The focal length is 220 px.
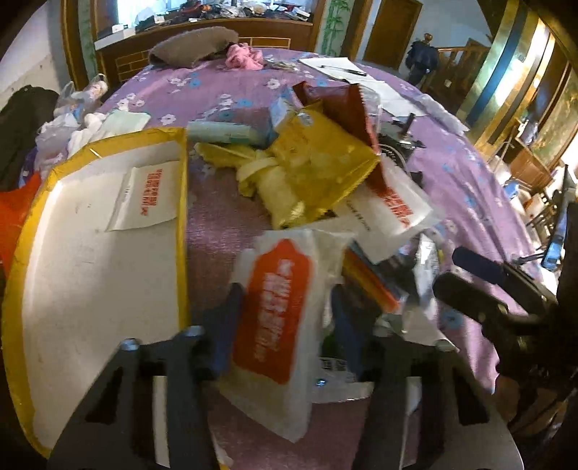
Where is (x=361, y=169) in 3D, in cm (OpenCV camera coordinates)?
(4.7, -4.2, 13.0)

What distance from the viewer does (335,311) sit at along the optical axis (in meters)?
0.096

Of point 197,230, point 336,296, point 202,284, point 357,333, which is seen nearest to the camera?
point 357,333

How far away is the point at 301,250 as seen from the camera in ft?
0.350

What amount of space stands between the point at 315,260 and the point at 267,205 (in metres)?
0.086

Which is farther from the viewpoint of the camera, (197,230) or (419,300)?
(197,230)

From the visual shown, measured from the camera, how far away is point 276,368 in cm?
9.5

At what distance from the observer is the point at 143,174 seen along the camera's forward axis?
18.1 centimetres

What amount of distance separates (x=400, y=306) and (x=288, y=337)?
94 millimetres

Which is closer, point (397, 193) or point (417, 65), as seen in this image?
point (397, 193)

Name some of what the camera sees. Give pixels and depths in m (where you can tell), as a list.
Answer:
- yellow-edged white tray (90,275)
- table (224,231): 0.179 m
- yellow foil bag (322,170): 0.139 m

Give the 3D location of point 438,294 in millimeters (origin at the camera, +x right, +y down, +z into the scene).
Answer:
(91, 35, 107)

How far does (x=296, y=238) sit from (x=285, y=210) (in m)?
0.059

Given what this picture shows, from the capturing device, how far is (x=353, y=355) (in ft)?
0.240

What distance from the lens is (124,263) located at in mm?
140

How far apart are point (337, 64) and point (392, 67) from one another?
4468mm

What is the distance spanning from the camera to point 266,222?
0.187 m

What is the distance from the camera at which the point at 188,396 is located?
0.047 meters
